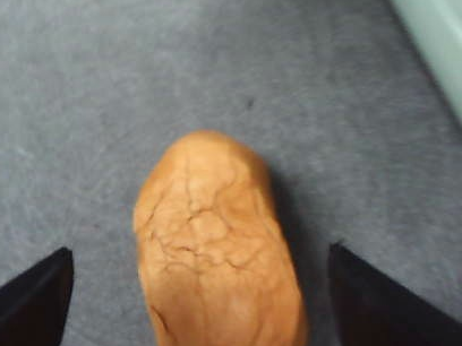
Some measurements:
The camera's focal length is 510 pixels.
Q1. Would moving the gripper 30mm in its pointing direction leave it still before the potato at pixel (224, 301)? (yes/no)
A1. no

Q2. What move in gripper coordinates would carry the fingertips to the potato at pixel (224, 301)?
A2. 7mm right, 26mm down, 19mm forward

